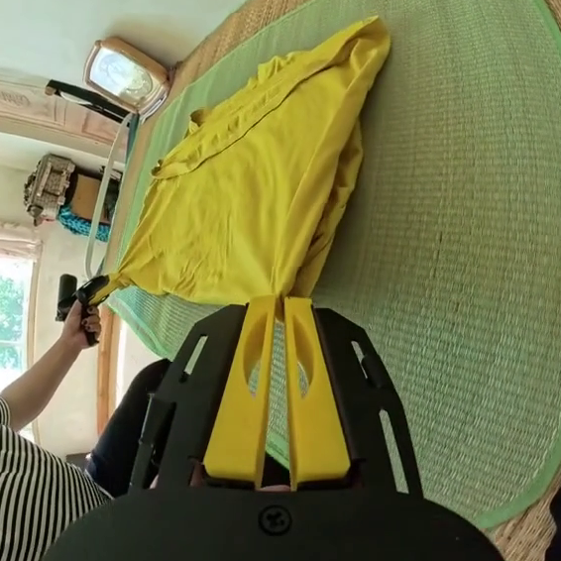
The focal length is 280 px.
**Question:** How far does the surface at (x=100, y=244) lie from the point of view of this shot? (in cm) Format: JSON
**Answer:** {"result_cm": 265.3}

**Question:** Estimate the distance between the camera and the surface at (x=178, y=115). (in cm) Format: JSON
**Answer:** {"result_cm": 70.6}

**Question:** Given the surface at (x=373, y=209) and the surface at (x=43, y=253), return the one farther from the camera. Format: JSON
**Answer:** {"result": "surface at (x=43, y=253)"}

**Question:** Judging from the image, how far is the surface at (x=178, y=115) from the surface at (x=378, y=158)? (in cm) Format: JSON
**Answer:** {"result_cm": 70.2}

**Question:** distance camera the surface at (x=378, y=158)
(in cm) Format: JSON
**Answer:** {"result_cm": 24.4}

